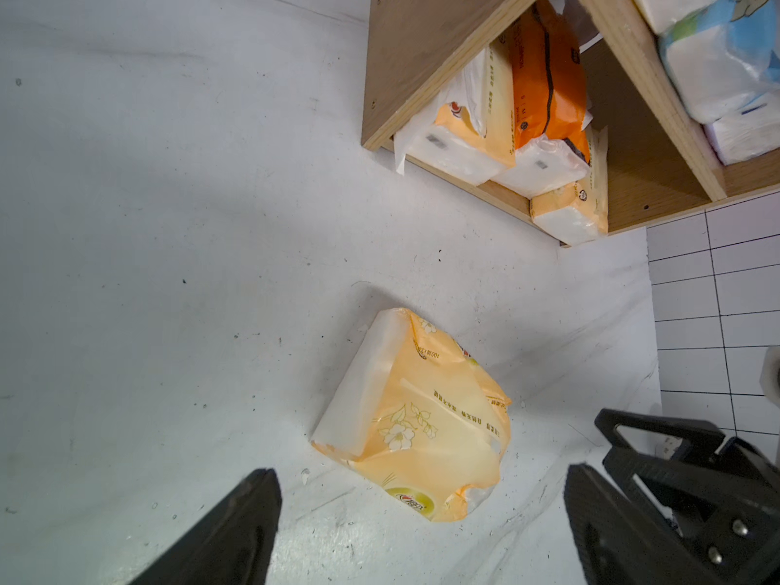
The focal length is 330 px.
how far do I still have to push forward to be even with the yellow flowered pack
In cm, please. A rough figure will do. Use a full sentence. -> The axial distance from the jaws to the yellow flowered pack is 7 cm.
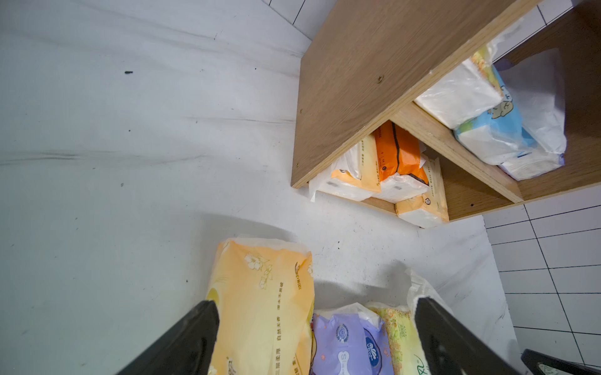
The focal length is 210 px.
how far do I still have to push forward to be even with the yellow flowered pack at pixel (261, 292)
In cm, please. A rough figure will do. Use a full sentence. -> The axial distance from the jaws to the yellow flowered pack at pixel (261, 292) is 6 cm.
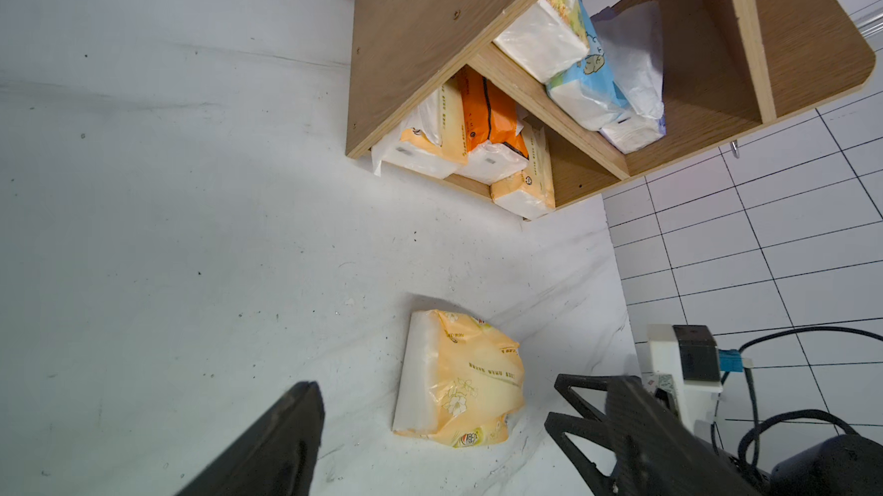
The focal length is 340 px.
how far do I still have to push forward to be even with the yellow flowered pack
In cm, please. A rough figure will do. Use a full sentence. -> The axial distance from the jaws to the yellow flowered pack is 13 cm.
